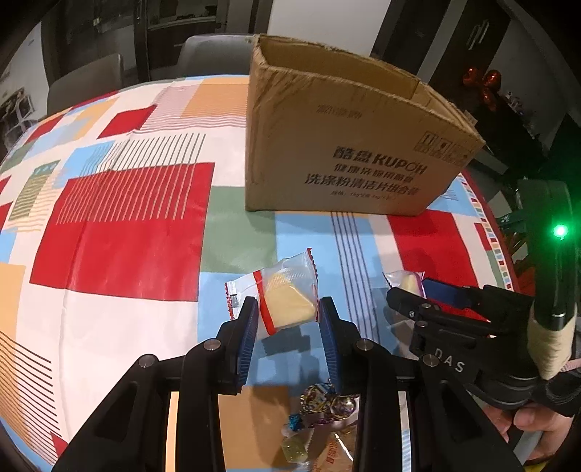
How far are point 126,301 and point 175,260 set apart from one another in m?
0.063

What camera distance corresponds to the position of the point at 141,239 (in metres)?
0.190

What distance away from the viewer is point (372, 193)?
21.7 centimetres

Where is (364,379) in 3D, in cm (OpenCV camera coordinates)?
(2.5, 4.4, 6.1)

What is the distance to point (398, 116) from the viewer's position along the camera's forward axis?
129mm

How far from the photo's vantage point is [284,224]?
227 millimetres

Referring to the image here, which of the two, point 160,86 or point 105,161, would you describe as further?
point 160,86

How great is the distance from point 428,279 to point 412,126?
135 millimetres

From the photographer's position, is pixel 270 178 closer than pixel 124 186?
Yes

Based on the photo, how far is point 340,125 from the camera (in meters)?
0.139

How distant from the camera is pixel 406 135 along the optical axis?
145mm

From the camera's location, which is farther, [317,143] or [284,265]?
[317,143]

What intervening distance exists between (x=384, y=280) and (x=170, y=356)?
21.6cm

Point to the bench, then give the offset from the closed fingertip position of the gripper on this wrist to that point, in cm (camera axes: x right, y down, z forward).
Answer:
(120, 232), offset (-17.8, -5.0, 5.8)

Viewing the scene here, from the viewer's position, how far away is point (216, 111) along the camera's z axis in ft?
1.049

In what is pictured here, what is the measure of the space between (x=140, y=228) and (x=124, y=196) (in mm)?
60

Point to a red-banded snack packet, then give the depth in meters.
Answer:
[287,298], 0.118 meters

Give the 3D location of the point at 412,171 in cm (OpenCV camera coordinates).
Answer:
(12.2, -7.4, 18.6)

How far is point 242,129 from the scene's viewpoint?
0.976 feet
